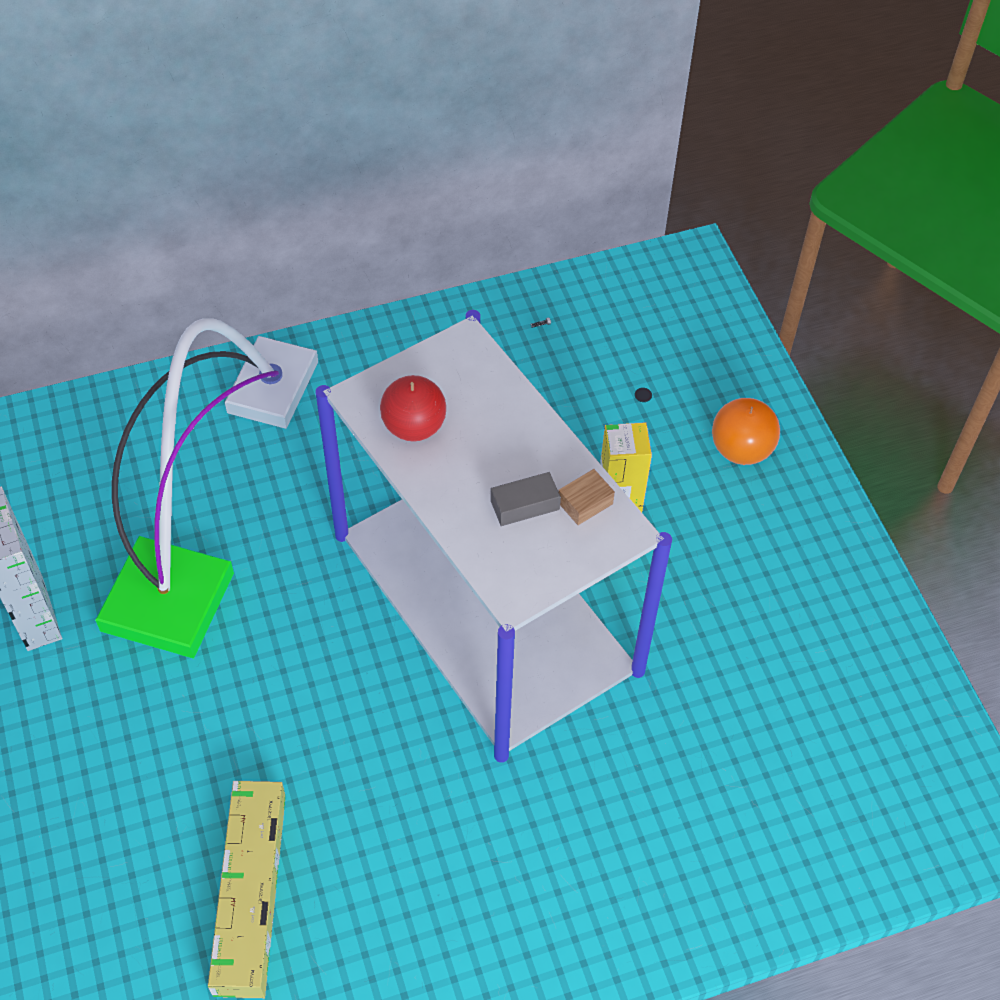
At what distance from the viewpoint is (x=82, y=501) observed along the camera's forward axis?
1786 millimetres

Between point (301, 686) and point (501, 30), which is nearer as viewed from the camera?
point (301, 686)

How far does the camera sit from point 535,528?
1.454m

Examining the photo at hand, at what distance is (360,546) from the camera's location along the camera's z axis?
1.749 metres

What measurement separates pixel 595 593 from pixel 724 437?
9.43 inches

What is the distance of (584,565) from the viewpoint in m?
1.433

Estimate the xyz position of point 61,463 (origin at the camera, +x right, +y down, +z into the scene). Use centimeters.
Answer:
(-51.3, -4.3, 181.5)

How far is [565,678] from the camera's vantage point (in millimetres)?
1662

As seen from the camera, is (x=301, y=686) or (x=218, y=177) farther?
(x=218, y=177)

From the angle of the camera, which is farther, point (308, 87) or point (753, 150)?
point (753, 150)

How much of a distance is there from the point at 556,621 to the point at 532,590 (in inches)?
11.38

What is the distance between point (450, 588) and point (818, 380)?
1.407 m

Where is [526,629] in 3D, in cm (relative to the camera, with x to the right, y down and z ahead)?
(2.9, 14.2, 169.4)

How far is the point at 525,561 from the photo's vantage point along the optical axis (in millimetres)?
1434

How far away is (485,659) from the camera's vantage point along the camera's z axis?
1.673 metres

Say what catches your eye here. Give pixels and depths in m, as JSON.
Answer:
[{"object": "block", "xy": [586, 496], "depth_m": 1.449}]

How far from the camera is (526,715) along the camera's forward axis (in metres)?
1.638

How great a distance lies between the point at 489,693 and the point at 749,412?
0.447 m
